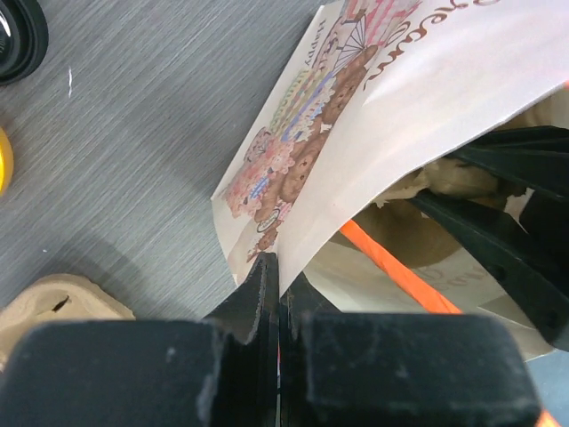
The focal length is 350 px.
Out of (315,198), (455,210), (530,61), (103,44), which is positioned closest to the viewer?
(530,61)

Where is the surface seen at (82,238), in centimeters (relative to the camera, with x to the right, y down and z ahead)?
(-19.8, 2.3, 33.7)

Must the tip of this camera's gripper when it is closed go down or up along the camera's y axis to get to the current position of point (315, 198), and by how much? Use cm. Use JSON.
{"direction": "up", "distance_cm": 2.5}

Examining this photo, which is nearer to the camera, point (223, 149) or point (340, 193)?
point (340, 193)

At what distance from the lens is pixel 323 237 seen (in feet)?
0.38

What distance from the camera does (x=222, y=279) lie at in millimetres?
379

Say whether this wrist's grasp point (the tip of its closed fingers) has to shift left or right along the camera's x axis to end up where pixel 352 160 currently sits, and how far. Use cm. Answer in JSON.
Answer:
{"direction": "right", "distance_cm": 2.7}

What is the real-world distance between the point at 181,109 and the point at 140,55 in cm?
5.7

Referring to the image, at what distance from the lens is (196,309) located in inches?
15.00

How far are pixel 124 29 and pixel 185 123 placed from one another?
0.09 metres

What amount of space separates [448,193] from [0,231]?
1.248 ft

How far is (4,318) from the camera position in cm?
28.5

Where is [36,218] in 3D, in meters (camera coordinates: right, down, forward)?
(-0.233, 0.003, 0.324)

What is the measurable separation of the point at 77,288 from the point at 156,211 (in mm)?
97

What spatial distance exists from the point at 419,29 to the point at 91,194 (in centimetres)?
31.2

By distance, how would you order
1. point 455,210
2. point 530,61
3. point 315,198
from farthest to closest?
point 455,210
point 315,198
point 530,61

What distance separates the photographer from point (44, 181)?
31.8 cm

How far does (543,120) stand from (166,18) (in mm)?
299

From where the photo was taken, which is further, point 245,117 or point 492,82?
point 245,117

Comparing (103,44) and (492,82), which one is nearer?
(492,82)

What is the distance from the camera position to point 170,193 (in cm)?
34.4

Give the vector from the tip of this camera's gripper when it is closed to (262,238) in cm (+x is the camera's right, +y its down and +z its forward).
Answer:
(-0.8, -0.7, 1.9)

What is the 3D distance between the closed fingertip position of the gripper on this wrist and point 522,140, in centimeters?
15.0

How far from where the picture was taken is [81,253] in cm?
34.0

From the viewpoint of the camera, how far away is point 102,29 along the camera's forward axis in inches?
11.70

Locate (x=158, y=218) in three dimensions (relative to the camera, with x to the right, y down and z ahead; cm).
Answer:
(-12.6, 0.3, 34.7)

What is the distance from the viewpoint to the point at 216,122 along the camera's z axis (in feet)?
1.10
